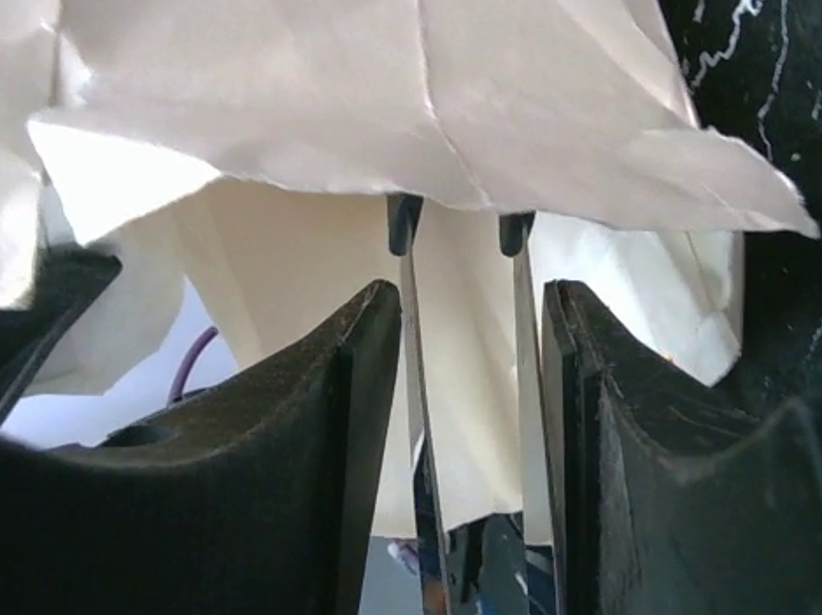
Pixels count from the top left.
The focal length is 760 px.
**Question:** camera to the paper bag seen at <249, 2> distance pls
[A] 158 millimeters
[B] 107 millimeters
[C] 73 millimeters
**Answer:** B

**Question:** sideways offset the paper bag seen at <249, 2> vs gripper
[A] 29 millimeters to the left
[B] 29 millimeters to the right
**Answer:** A

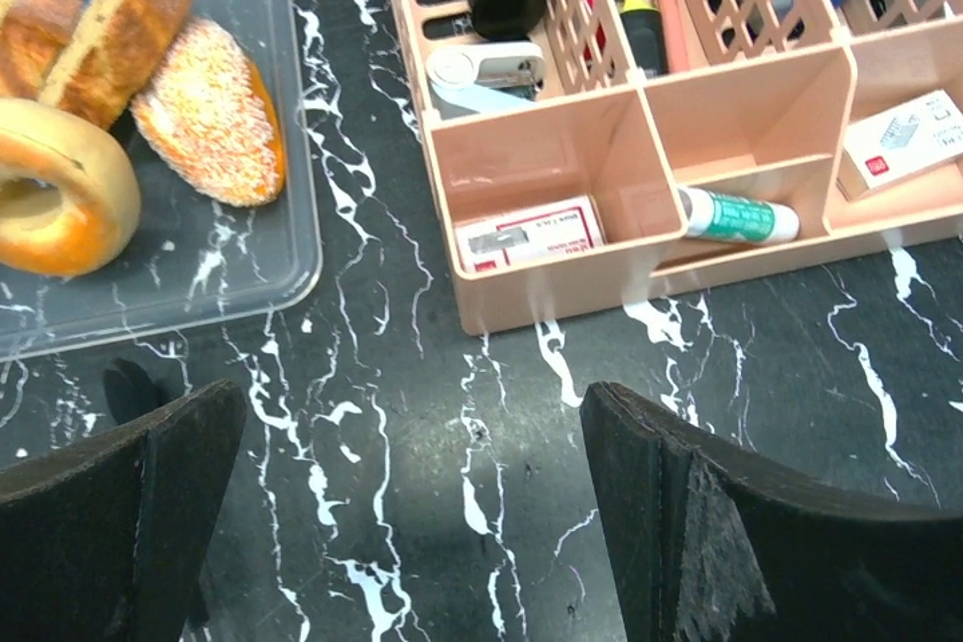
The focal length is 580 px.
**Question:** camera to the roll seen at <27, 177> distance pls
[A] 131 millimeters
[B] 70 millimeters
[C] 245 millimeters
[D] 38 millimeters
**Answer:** C

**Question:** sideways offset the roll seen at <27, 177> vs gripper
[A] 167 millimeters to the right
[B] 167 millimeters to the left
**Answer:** B

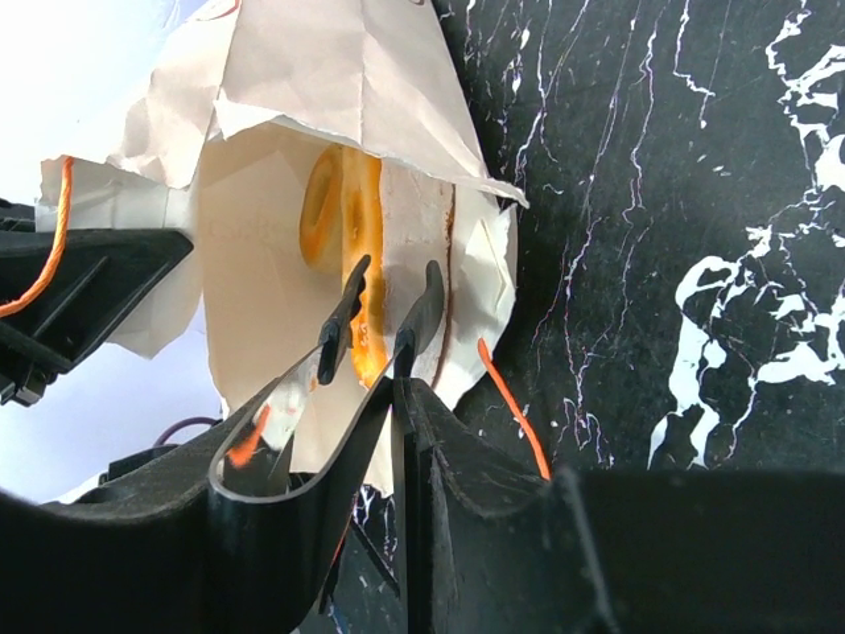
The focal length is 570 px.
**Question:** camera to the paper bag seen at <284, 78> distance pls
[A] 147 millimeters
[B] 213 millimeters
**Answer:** B

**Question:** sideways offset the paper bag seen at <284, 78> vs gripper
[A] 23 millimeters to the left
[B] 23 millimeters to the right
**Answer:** A

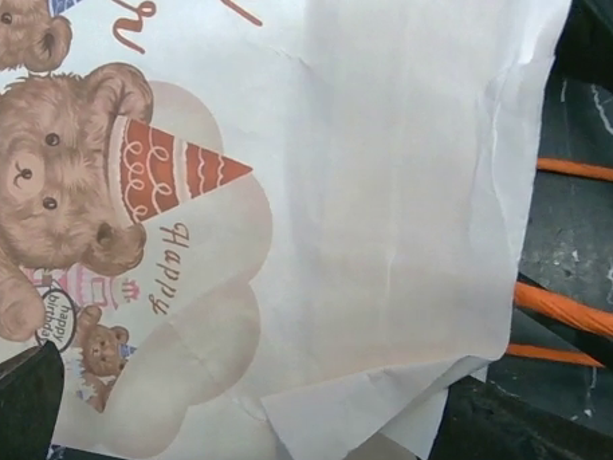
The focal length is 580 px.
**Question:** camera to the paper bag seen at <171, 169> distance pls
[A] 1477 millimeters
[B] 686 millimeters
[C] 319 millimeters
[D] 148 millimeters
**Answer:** D

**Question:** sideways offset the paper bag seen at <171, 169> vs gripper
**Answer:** 15 millimeters to the left.

